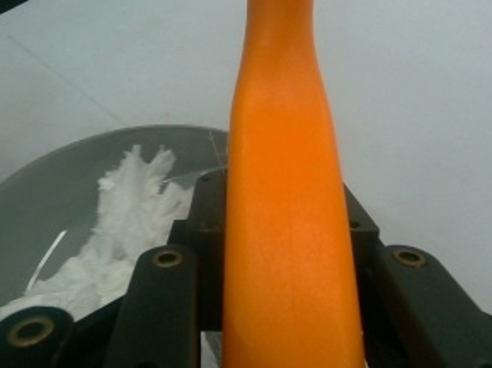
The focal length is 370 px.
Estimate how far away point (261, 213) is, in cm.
7.4
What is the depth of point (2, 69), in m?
0.310
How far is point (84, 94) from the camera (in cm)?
27.5
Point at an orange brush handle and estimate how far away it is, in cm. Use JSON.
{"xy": [291, 324], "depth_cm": 6.5}
